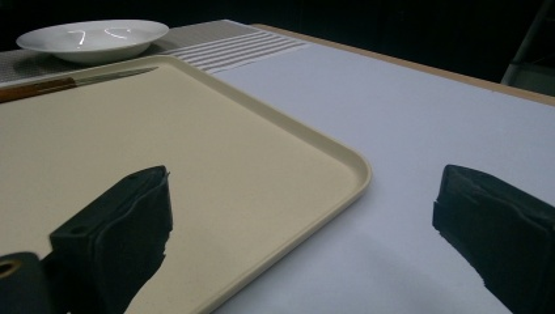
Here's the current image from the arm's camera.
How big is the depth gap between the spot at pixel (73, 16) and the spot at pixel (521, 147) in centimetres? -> around 36.7 cm
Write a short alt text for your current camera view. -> Robot gripper over a table with a beige tray, a knife and a white dish.
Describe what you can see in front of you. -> A beige tray with a wooden-handled knife on it sits on a white-topped table, with a white dish on a striped cloth behind it and my two dark gripper fingers in the foreground.
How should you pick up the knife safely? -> By its wooden handle, avoiding the blade.
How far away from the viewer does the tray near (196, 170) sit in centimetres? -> around 22.5 cm
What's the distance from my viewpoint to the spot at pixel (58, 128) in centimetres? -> around 27.3 cm
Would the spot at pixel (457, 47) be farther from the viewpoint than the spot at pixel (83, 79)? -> yep
